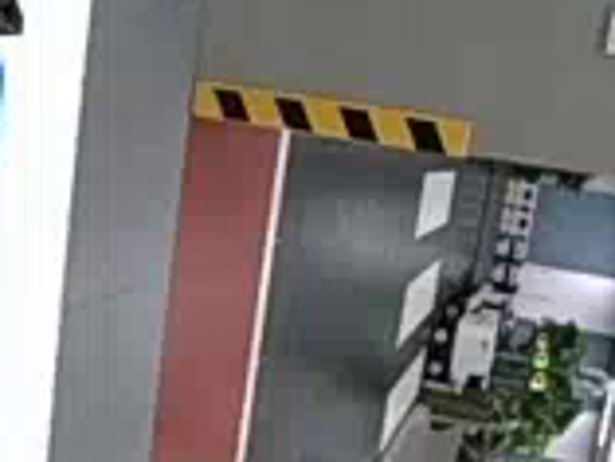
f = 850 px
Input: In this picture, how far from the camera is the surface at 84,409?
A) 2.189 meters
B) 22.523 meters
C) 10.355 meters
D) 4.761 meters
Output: A) 2.189 meters
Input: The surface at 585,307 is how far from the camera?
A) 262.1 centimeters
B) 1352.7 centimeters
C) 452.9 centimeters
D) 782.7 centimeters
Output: B) 1352.7 centimeters
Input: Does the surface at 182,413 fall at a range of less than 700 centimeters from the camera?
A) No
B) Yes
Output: B) Yes
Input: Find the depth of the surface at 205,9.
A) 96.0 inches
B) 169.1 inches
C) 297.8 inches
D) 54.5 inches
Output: A) 96.0 inches
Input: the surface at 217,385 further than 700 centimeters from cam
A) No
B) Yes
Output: A) No
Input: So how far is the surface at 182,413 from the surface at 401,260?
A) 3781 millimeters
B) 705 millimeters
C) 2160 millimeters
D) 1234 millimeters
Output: A) 3781 millimeters
